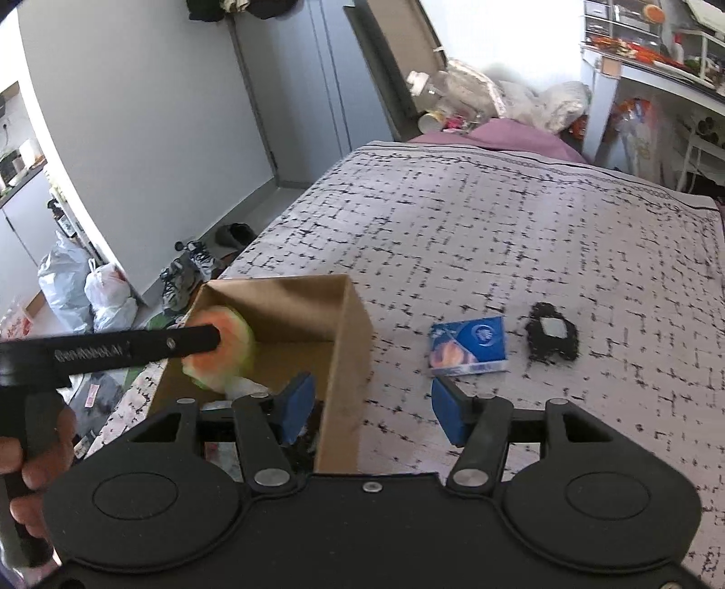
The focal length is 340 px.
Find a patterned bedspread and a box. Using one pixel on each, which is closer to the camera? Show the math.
Patterned bedspread: at (439, 234), depth ≈ 45.2 cm
Box: at (464, 346), depth ≈ 29.4 cm
Comparison: 29.4 < 45.2
Closer: box
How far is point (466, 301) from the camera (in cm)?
35.6
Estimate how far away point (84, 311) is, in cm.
103.7
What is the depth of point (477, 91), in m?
0.693
